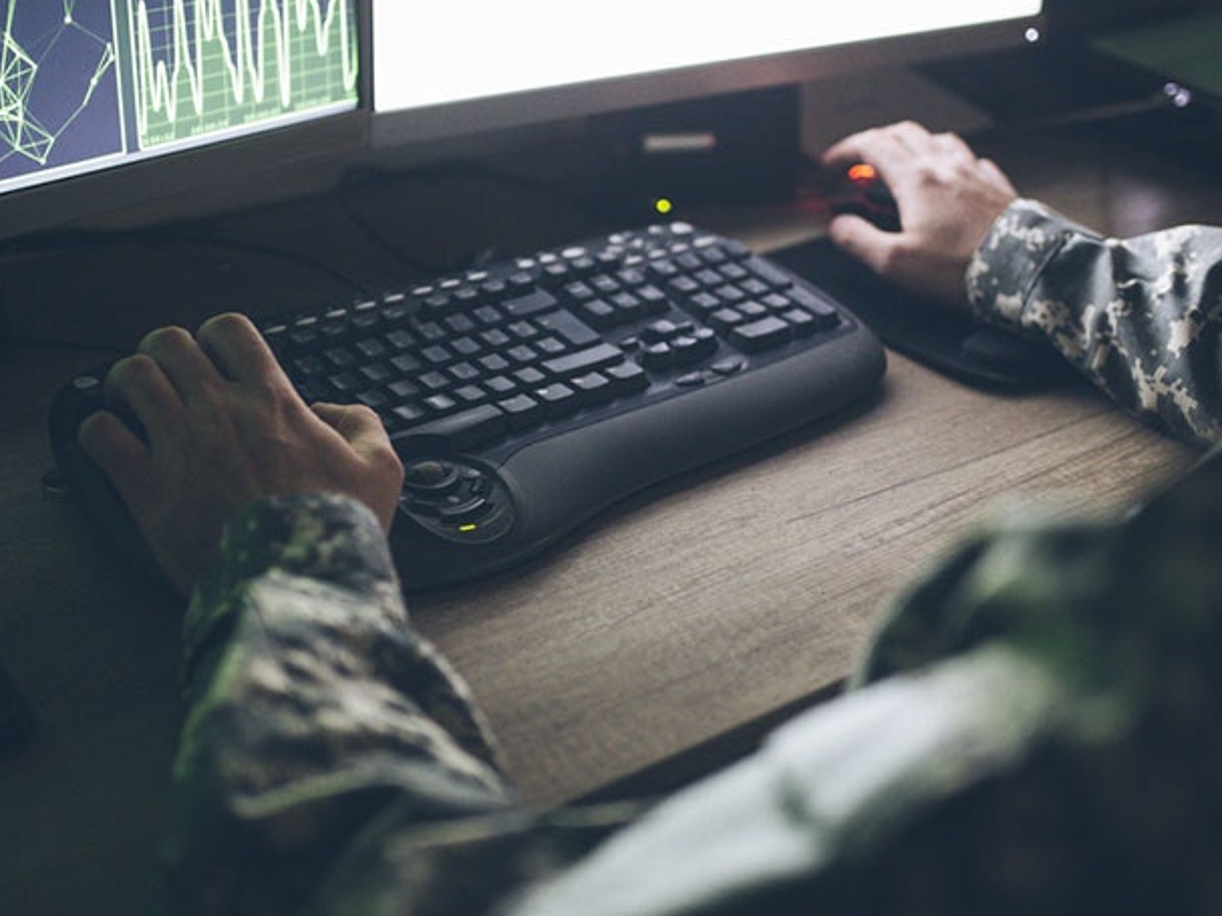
Give an estimate of the overall length of the ergonomic keyboard seen at 552,387. (Unit: m) Just the number.
Answer: 0.44
Estimate the distance from the camera to the ergonomic keyboard seen at 552,387. (Unit: m) Just the number.
Answer: 1.30
